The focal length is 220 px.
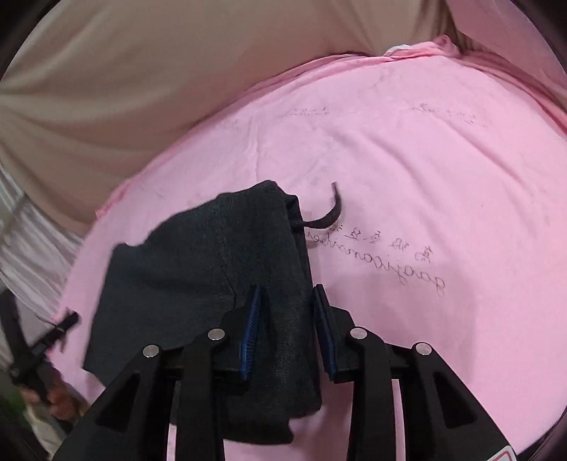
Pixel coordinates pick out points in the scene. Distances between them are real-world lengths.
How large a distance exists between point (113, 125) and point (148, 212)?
0.990 feet

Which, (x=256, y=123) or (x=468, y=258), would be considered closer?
(x=468, y=258)

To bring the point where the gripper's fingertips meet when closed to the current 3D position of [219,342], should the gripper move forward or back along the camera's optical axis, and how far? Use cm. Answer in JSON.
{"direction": "back", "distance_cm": 5.6}

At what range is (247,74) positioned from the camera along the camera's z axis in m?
0.392

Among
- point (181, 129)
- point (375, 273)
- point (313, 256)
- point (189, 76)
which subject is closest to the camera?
point (375, 273)

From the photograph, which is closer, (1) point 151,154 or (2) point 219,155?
(2) point 219,155

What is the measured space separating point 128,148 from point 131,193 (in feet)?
0.432

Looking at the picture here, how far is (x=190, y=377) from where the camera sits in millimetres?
55

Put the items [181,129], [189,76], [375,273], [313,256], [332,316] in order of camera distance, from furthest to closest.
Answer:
[181,129] → [189,76] → [313,256] → [375,273] → [332,316]

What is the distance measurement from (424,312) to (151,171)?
1.924ft

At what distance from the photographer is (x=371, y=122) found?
8.52 inches

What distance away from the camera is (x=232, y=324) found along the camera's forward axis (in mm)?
86

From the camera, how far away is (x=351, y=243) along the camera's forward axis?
0.487ft

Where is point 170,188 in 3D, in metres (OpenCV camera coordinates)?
(-0.193, -0.081, 0.331)

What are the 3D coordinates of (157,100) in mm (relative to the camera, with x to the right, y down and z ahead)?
(-285, -306, 364)

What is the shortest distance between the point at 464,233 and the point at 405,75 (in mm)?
333

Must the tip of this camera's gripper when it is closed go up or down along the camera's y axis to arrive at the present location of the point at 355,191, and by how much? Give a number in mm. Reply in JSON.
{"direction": "up", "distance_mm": 74}

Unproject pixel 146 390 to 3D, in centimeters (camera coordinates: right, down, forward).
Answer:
(-4.3, 4.8, 4.6)

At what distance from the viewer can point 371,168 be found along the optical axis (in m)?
0.179

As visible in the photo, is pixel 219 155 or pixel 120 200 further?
pixel 120 200

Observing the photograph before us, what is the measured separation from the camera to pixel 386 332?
0.343 ft

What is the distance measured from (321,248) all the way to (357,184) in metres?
0.067

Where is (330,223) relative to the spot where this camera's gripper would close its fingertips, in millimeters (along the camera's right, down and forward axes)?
(34, -47, 34)

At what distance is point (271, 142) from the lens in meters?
0.272

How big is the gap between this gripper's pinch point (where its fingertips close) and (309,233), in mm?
58

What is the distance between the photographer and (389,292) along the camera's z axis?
117 millimetres

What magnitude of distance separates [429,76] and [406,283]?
1.226 feet
